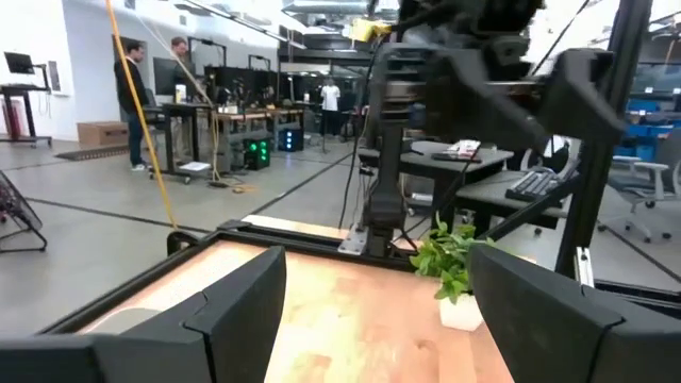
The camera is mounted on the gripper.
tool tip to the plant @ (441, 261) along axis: 0.354 metres.
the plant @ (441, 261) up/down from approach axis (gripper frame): 0.213 metres down.
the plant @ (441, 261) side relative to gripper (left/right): Right.
